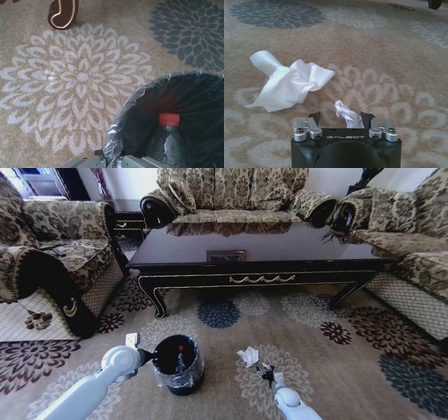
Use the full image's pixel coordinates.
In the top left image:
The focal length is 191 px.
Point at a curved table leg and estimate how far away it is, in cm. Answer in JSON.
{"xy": [63, 9], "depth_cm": 56.2}
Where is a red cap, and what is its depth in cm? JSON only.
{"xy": [169, 119], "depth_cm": 24.1}
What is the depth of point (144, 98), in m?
0.21
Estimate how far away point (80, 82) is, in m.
0.54
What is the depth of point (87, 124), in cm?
48.4
